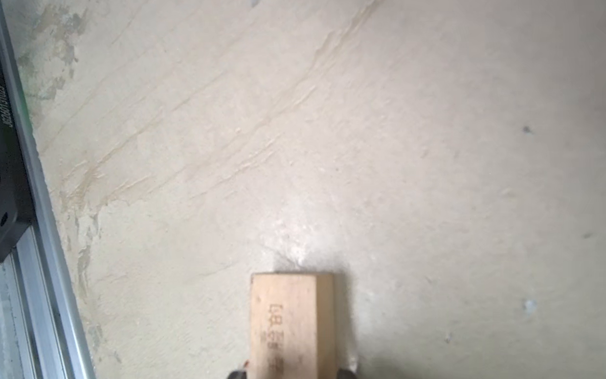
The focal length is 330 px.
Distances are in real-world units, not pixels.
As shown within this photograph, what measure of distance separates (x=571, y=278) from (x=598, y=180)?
0.02 metres

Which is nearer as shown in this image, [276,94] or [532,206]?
[532,206]

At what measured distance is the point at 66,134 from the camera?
0.20 m

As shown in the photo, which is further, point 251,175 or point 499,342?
point 251,175

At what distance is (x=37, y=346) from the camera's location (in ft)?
0.64

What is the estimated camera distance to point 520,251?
8.7 cm

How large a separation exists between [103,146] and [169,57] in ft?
0.20

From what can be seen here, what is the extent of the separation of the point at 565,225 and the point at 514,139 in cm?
2.4

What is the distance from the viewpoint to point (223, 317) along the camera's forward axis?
5.01 inches

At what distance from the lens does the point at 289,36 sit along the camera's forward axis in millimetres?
133

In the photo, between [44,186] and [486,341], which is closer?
[486,341]

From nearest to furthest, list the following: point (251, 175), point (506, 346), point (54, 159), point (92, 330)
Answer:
point (506, 346) < point (251, 175) < point (92, 330) < point (54, 159)

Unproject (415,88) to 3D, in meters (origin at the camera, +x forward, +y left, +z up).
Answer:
(0.106, -0.035, 0.029)

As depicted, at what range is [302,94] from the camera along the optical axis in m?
0.13

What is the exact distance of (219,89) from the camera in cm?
14.7

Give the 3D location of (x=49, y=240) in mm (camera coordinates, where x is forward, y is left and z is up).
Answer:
(200, 159, -30)

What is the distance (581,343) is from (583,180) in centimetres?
3.6

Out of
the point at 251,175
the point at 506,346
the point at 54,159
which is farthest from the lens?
the point at 54,159

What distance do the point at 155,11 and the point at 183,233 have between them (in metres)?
0.12

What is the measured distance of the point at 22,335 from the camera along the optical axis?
7.85 inches

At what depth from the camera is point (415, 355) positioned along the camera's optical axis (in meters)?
0.09

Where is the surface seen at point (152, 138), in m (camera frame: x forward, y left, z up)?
(0.164, 0.076, 0.024)

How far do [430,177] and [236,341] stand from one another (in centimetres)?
8.8
